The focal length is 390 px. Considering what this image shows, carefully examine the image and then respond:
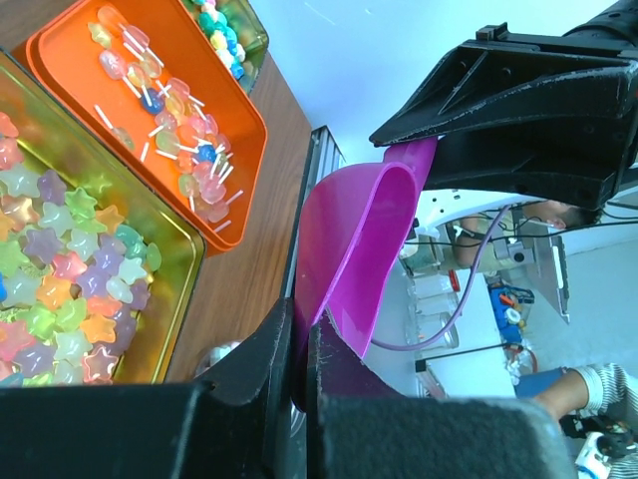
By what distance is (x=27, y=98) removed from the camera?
0.205 metres

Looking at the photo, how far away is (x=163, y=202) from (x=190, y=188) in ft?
0.335

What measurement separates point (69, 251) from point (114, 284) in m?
0.034

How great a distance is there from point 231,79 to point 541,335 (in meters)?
2.695

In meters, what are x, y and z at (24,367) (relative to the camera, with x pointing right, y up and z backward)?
(-0.154, -0.064, -0.196)

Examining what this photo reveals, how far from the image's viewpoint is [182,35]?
0.354 meters

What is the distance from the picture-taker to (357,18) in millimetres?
656

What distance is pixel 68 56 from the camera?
28.2cm

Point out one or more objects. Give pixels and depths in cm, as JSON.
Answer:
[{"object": "candies", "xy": [60, 290], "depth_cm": 22.4}]

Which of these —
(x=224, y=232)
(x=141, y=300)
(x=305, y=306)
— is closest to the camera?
(x=305, y=306)

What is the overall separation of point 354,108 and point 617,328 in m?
2.428

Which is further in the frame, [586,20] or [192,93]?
[586,20]

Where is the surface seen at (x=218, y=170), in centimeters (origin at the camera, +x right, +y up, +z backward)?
(-10.7, 7.3, -38.8)

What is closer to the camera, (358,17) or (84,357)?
(84,357)

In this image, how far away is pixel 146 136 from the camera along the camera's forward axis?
0.333m

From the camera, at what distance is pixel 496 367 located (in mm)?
2389

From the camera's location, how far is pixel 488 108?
20.0cm

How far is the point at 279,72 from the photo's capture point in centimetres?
67.4
